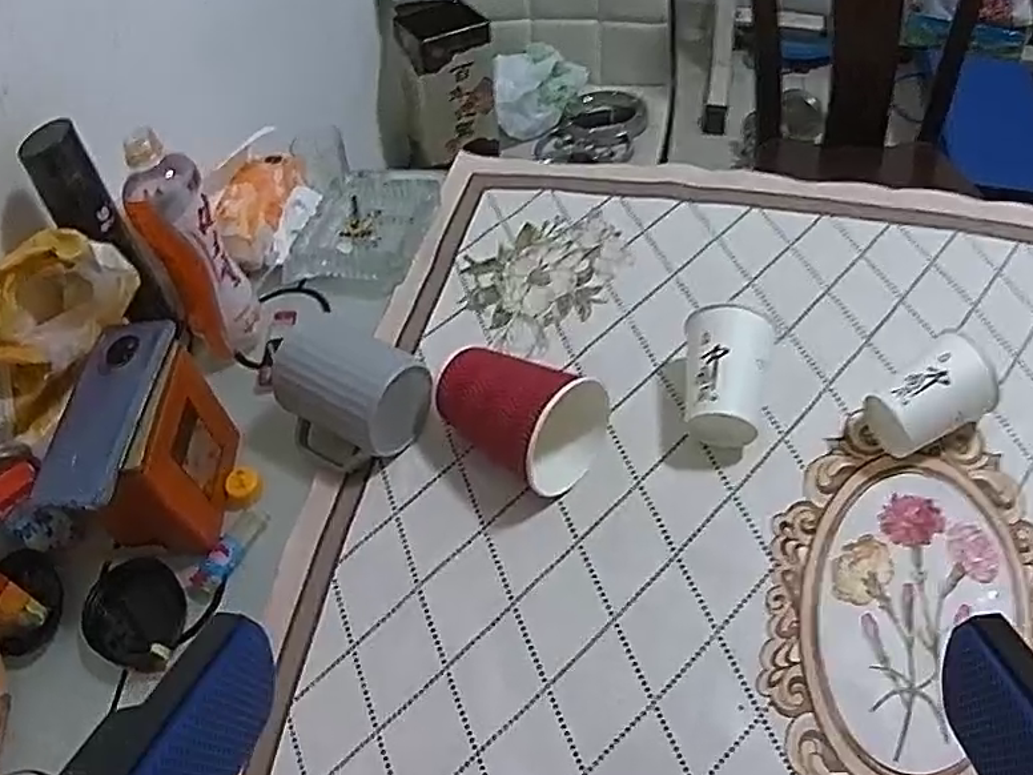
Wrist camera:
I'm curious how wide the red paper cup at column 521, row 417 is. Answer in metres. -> 0.075 metres
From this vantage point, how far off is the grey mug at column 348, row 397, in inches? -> 21.8 inches
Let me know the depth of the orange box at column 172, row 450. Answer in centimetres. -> 50.8 centimetres
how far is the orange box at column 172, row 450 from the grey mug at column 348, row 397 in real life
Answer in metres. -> 0.133 metres
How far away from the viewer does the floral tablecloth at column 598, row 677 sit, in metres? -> 0.489 metres
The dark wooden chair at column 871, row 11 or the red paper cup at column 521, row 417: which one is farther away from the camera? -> The dark wooden chair
